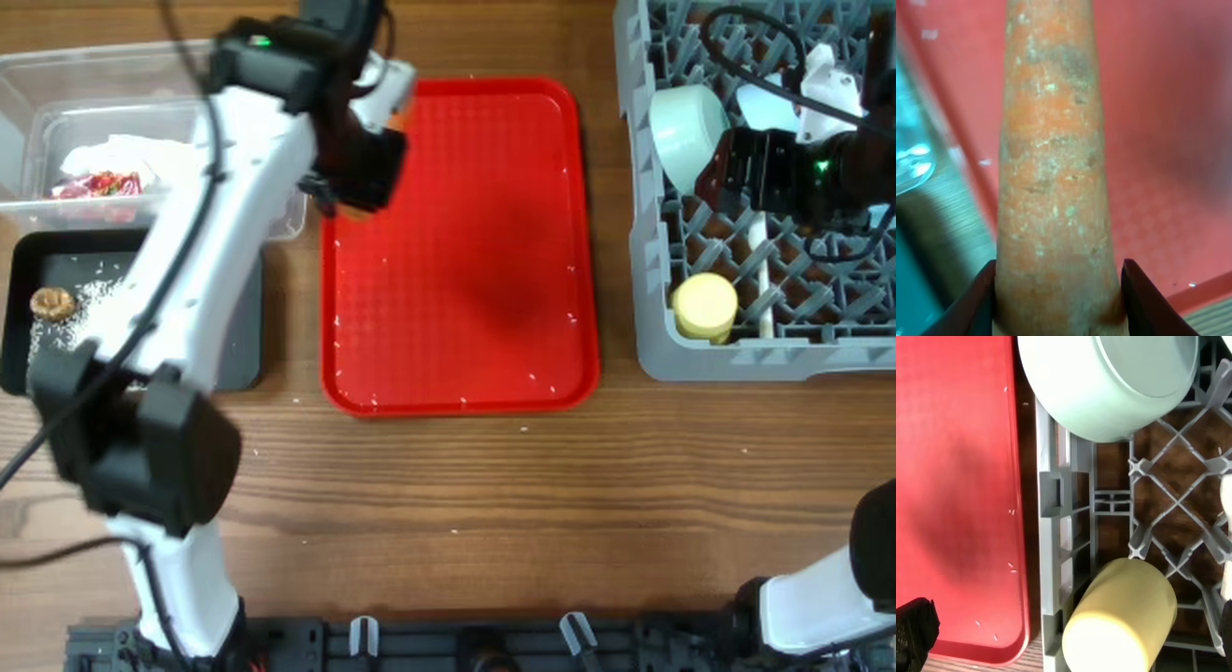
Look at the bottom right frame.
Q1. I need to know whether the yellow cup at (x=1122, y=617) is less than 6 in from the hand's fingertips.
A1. Yes

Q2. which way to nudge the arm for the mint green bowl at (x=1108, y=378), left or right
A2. right

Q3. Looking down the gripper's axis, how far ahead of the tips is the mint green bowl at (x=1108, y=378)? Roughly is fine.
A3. About 10 cm along the axis.

